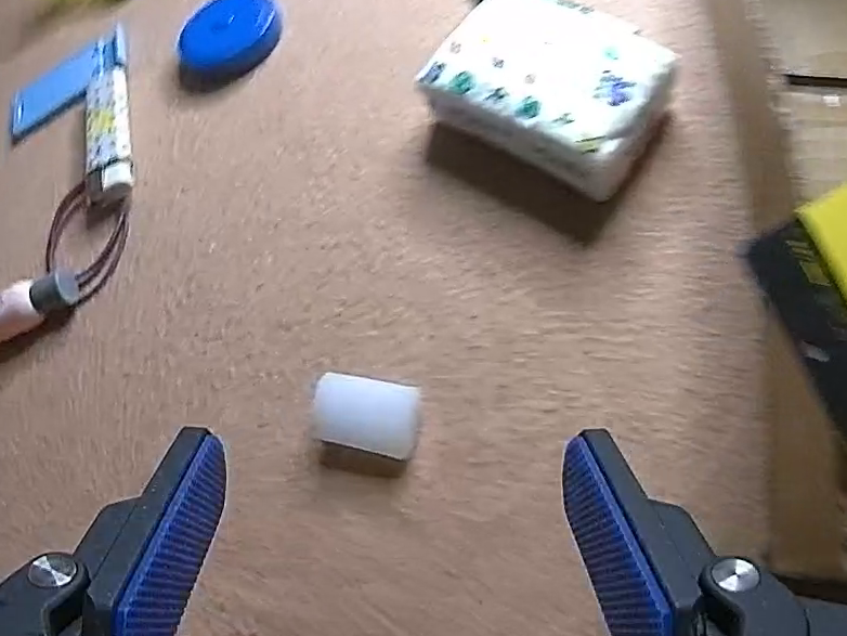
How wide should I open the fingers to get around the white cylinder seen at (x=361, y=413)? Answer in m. 0.021 m
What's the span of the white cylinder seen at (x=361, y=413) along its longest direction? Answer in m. 0.032 m
